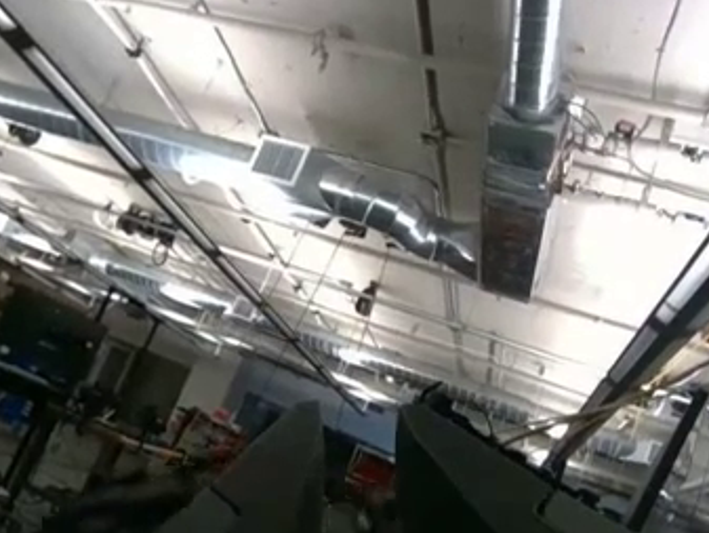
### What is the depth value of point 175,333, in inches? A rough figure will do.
Maybe 219 in.

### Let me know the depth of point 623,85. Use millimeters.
Depth: 2950 mm.

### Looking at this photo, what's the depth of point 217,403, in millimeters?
5433 mm from the camera.

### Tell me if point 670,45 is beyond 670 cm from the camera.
no

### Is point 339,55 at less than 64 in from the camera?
no

